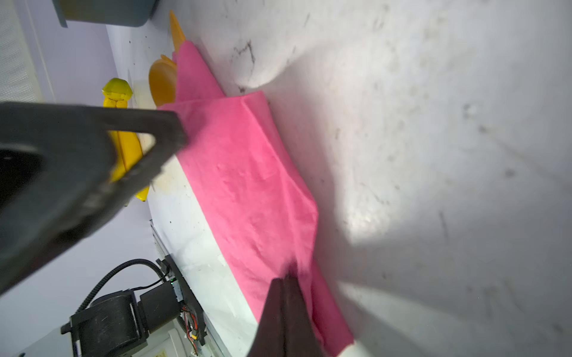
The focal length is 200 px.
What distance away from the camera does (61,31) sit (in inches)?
17.39

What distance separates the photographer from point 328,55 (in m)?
0.07

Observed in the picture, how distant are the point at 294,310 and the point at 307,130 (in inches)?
2.44

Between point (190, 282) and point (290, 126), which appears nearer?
point (290, 126)

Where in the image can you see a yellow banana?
(124,148)

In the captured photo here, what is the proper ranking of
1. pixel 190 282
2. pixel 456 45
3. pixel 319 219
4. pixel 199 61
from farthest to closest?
pixel 190 282 > pixel 199 61 > pixel 319 219 > pixel 456 45

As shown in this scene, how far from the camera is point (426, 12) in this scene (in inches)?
1.83

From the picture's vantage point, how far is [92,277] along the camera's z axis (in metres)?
0.55

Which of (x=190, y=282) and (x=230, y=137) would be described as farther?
(x=190, y=282)

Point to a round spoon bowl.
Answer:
(161, 80)

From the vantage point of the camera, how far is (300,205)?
8.4 centimetres

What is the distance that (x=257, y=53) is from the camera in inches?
3.56

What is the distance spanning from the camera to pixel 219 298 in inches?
8.74

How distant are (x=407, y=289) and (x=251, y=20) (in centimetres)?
11.5

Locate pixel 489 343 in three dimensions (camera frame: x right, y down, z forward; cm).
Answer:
(5.3, 4.1, 5.2)

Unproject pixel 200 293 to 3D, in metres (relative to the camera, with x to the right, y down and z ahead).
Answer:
(-0.120, 0.165, 0.292)

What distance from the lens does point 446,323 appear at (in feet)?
0.19

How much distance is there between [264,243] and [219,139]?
0.181 ft

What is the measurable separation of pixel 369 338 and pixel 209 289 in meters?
0.22
